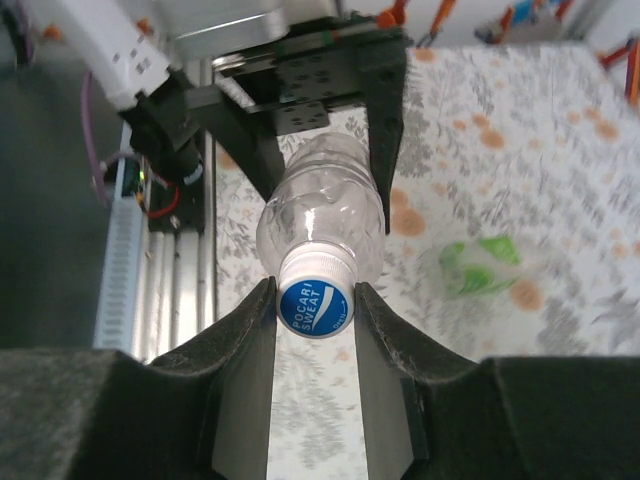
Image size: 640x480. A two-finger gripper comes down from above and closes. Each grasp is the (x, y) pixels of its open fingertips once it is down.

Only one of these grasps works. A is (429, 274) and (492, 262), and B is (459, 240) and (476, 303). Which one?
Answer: B

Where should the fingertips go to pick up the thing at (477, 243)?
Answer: [[469, 236], [497, 302]]

